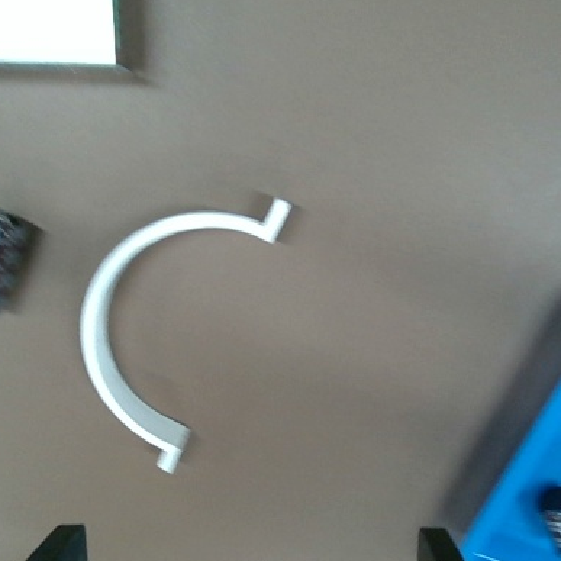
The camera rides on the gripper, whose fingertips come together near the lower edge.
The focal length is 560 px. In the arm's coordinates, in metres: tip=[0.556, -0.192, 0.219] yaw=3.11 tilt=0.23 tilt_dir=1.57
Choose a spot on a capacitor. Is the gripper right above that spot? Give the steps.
Capacitor: pixel (0, 241)
Spot straight below the gripper: (268, 333)
Gap right in the picture: about -0.156 m
Gap up in the picture: about 0.069 m
Picture right, in the arm's axes = (cos(yaw), sin(yaw)) = (cos(3.11), sin(3.11)) = (-1.000, 0.032)
Picture up, in the arm's axes = (-sin(yaw), cos(yaw)) = (-0.032, -1.000)
Move = gap right * picture right + gap up * picture up = -0.156 * (-1.000, 0.032) + 0.069 * (-0.032, -1.000) = (0.154, -0.074) m
Target = tip + move = (0.556, -0.192) + (0.154, -0.074) = (0.710, -0.266) m
Distance to move = sqrt(0.154^2 + (-0.074)^2) = 0.171 m
Lined up (within 0.02 m)? 0.171 >= 0.02, so no
